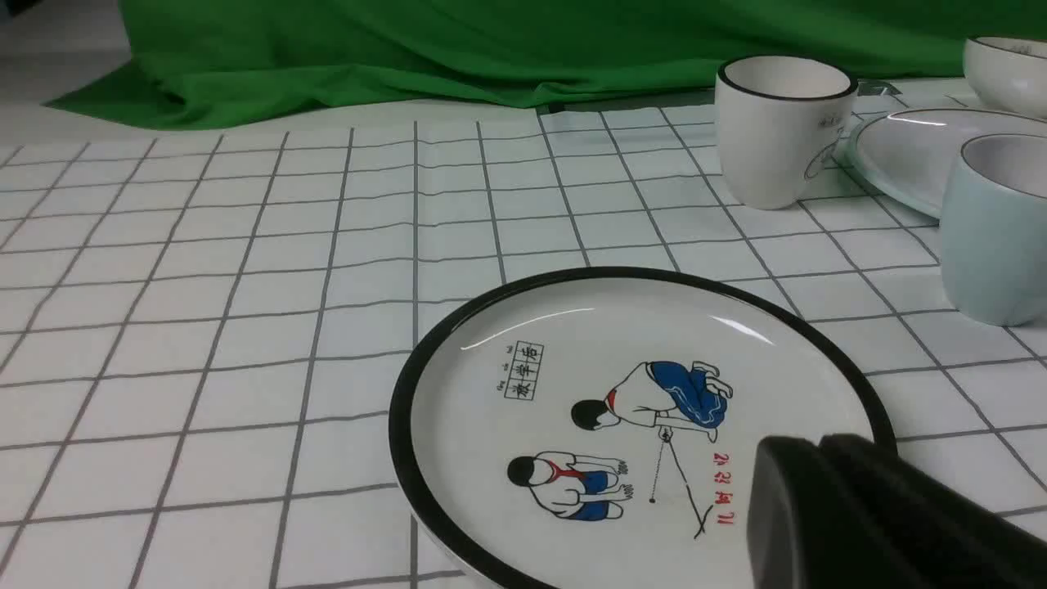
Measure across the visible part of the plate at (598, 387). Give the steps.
Real span ~ 18.6 cm
Edge pixels: (389, 428), (890, 428)
Span in pixels = 890 - 389 = 501 px
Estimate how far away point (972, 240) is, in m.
0.340
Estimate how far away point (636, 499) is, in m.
0.268
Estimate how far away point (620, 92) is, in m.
0.590
